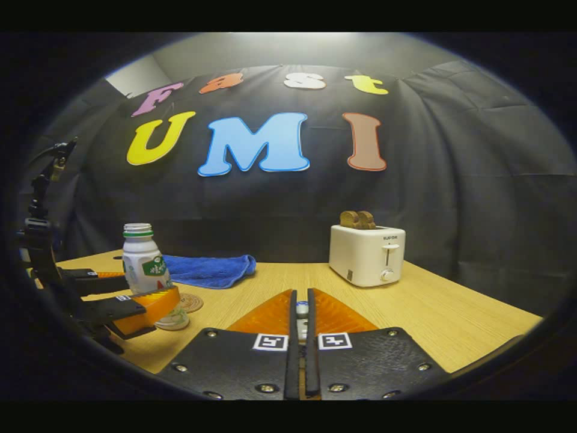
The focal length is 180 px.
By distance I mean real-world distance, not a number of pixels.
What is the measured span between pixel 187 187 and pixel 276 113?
449 mm

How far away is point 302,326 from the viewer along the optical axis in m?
0.087

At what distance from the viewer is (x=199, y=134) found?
1.881 feet

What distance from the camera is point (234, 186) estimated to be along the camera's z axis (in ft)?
1.898

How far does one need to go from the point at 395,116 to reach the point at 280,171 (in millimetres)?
614

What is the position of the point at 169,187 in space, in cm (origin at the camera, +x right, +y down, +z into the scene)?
(-46.1, -14.0, 58.0)

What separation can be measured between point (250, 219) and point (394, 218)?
51.2 cm

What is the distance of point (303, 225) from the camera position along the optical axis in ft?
1.927

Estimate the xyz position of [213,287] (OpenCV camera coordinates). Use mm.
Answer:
(-173, 179, 359)

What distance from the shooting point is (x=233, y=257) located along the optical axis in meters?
0.594

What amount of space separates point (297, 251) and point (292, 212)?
14.6 cm

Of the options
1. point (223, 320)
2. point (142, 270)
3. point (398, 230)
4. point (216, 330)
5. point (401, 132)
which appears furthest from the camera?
point (401, 132)

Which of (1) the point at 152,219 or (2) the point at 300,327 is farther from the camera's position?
(1) the point at 152,219

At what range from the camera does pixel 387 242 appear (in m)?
0.365

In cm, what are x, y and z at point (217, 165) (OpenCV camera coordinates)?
(-24.3, -20.4, 57.4)

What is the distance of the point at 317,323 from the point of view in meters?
0.084

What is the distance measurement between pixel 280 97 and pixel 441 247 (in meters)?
0.910

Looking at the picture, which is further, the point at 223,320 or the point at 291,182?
the point at 291,182

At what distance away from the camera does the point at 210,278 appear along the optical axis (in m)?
0.401

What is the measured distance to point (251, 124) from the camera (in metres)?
0.572

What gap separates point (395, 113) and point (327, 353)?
92.7 cm

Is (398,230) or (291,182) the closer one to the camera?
(398,230)

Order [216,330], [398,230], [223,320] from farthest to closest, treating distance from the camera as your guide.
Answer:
1. [398,230]
2. [223,320]
3. [216,330]
